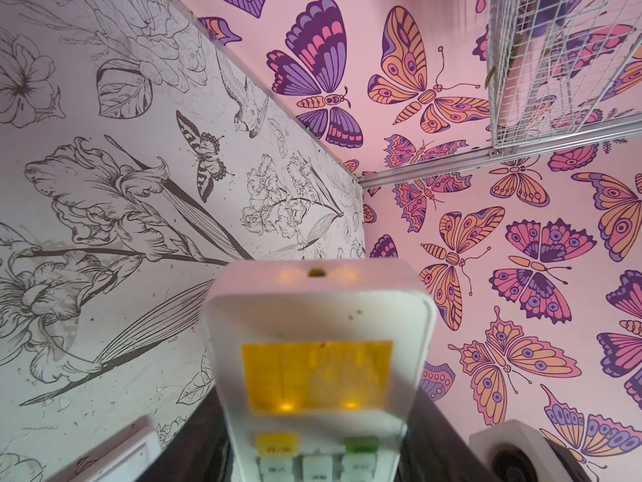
Input: Tell me how far into the scene point (193, 297) sits, measured from the camera. Measure in millimetres.
Output: 296 mm from the camera.
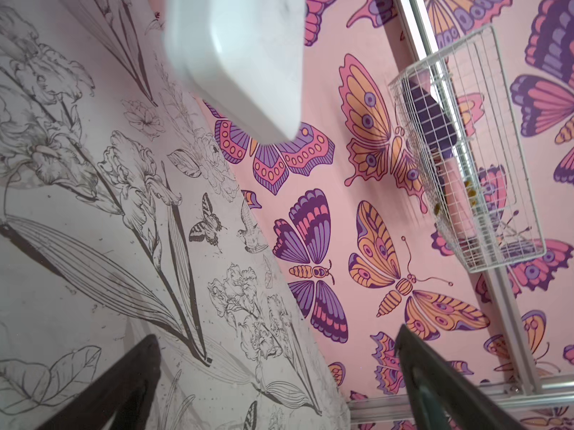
Input: Tell me how far into the scene point (282, 98) sits, measured from the camera. Measure in millimetres.
Output: 73 mm from the camera.
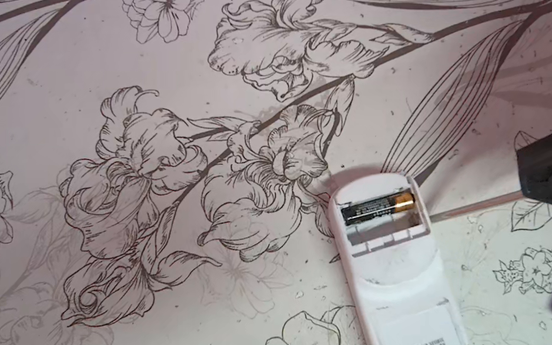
Input: Tell me how far into the scene point (311, 35) sits, measured from the camera. Measure in millimetres.
Output: 286 mm from the camera.
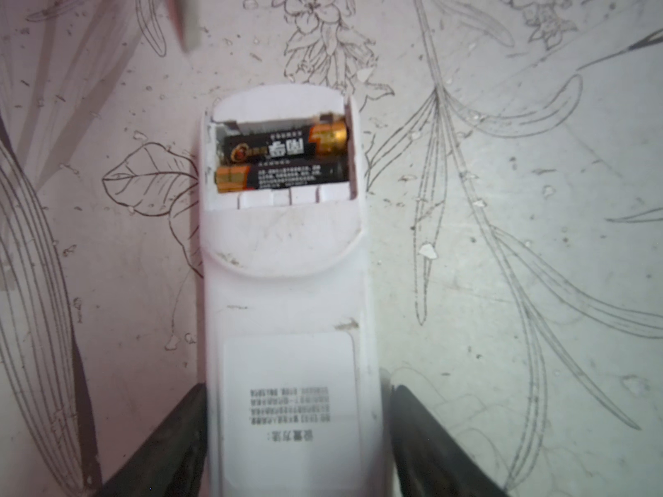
Input: Tell me how far into the scene point (517, 449) sits, measured from the camera. Measure in millimetres.
Output: 101 mm from the camera.
